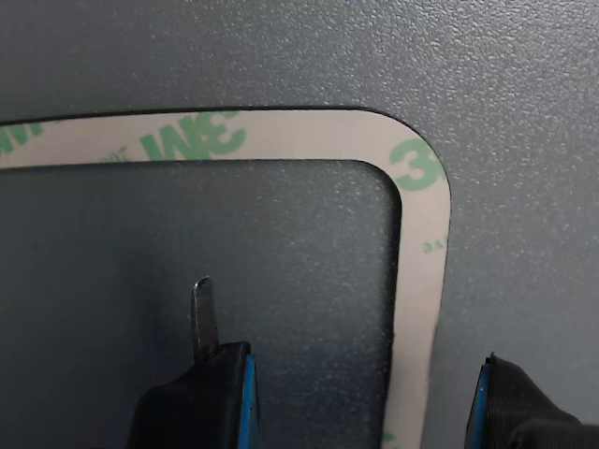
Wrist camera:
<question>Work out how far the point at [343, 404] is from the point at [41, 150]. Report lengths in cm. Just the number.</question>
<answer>10.0</answer>
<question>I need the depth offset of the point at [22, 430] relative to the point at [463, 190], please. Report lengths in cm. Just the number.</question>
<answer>3.7</answer>
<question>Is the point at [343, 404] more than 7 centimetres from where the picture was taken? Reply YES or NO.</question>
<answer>YES</answer>
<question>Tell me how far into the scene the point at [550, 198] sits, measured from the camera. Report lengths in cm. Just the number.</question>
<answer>14.2</answer>
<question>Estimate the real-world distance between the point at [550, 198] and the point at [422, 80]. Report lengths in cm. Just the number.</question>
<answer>4.2</answer>
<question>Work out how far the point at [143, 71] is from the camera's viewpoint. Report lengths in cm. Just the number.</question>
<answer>13.3</answer>
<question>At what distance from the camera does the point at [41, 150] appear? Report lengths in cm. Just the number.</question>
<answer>13.7</answer>
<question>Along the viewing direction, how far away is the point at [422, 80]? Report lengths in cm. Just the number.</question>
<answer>13.3</answer>
